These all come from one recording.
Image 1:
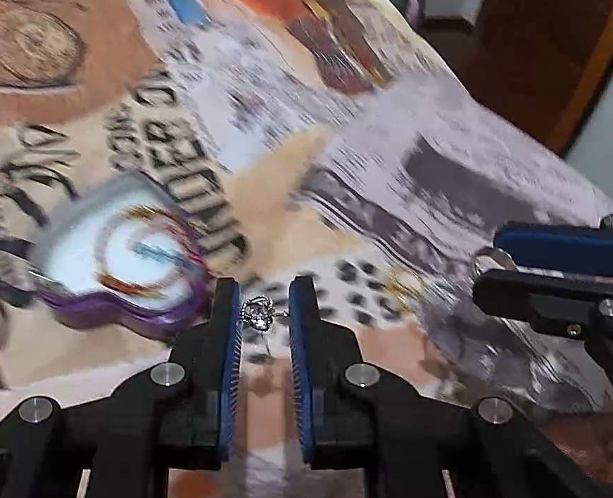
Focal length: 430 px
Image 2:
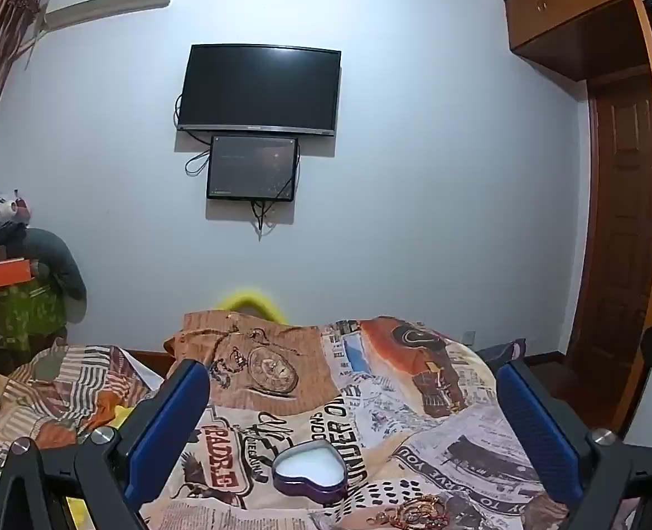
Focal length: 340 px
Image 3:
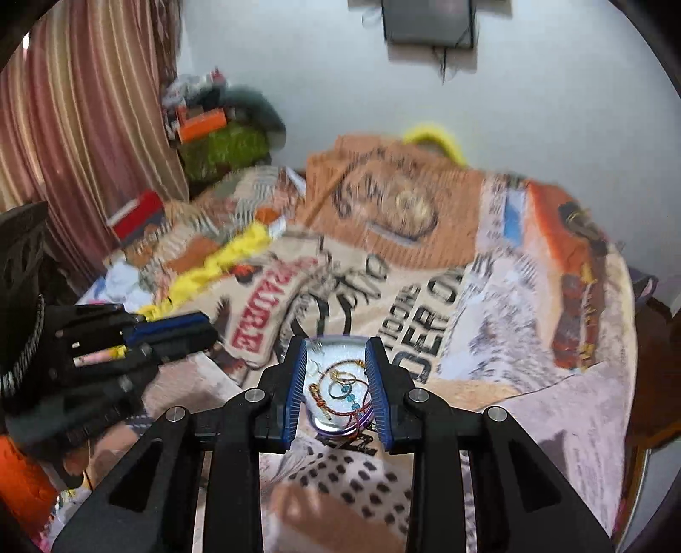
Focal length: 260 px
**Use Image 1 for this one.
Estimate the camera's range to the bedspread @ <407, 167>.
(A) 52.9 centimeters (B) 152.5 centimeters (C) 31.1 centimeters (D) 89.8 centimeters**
(C) 31.1 centimeters

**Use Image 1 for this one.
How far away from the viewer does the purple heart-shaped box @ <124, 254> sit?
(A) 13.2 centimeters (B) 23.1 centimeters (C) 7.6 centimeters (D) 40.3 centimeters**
(B) 23.1 centimeters

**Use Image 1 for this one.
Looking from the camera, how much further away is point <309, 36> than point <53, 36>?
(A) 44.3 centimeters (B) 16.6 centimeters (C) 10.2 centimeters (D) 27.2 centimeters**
(C) 10.2 centimeters

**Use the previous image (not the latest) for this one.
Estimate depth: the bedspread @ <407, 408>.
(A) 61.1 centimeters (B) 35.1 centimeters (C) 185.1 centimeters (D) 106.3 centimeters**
(A) 61.1 centimeters

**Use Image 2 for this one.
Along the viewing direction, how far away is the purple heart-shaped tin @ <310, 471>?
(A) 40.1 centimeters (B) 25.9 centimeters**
(A) 40.1 centimeters

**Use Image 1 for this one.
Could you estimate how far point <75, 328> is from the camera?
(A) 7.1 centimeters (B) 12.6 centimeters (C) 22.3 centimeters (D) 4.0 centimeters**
(C) 22.3 centimeters

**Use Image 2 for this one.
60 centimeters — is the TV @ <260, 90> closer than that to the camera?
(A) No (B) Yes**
(A) No

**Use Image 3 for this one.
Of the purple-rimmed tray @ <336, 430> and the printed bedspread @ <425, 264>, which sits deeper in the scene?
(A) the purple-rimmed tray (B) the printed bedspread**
(B) the printed bedspread

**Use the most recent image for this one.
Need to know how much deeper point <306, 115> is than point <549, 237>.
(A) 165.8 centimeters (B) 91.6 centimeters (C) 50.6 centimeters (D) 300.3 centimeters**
(B) 91.6 centimeters

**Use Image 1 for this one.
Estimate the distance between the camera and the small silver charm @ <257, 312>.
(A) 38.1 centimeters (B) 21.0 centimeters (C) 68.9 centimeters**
(B) 21.0 centimeters

